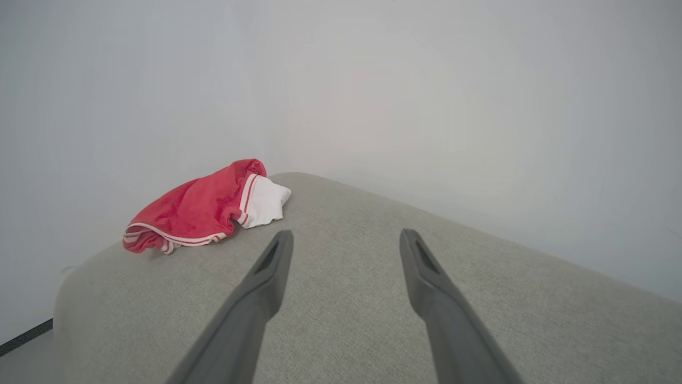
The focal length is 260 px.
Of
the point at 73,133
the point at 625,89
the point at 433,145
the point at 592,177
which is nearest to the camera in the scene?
the point at 625,89

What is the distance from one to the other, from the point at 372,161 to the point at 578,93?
1.323 feet

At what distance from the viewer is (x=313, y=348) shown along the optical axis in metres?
0.254

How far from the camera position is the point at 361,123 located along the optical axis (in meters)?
0.645

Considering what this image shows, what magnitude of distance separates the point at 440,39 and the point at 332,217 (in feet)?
1.208

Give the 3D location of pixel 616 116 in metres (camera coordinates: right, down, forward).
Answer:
(0.395, -0.107, 0.357)

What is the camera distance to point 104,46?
651mm

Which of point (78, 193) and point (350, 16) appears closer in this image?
point (350, 16)

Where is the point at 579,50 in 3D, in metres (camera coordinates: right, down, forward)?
(0.339, -0.198, 0.356)

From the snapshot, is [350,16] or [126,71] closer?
[350,16]

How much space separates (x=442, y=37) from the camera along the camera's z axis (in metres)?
0.459

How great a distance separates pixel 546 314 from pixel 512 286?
0.139 feet

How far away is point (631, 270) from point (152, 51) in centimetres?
117.2

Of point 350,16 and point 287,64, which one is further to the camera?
point 287,64

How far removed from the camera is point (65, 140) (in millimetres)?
666

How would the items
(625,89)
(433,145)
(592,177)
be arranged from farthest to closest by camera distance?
(433,145), (592,177), (625,89)

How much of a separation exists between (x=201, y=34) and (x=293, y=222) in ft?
2.299

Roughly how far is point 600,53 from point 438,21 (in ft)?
0.791

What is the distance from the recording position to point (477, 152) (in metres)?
0.501

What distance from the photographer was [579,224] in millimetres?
439

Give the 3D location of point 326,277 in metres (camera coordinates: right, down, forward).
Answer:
(-0.015, 0.108, 0.328)

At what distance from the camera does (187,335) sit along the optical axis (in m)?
0.283

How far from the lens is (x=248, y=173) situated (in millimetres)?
518
